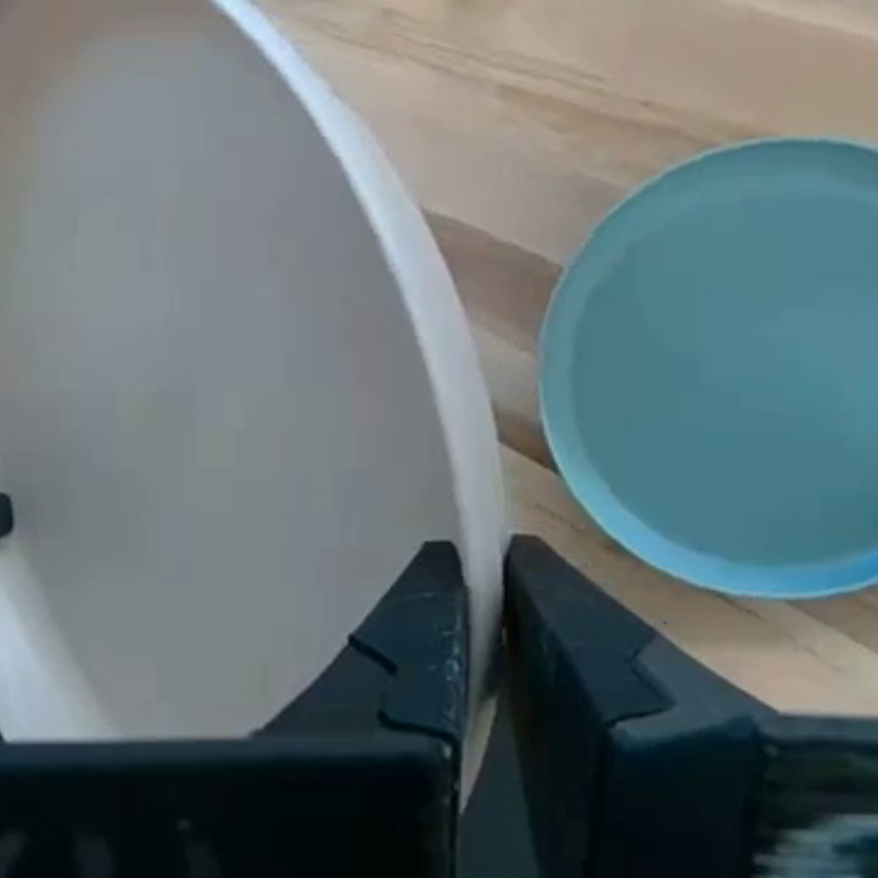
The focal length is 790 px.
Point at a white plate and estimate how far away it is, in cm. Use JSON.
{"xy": [181, 340], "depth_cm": 16.8}
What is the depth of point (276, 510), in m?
0.157
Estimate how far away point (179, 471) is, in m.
0.181
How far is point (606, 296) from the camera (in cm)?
36.4
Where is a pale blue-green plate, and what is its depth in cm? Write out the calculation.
Location: (793, 328)
Endpoints: (793, 140), (793, 596)
Size in pixels = 596 - 140 = 456 px
True size: about 18.6 cm
Distance = focal length * true size / size in pixels = 790 * 18.6 / 456 = 32.2 cm
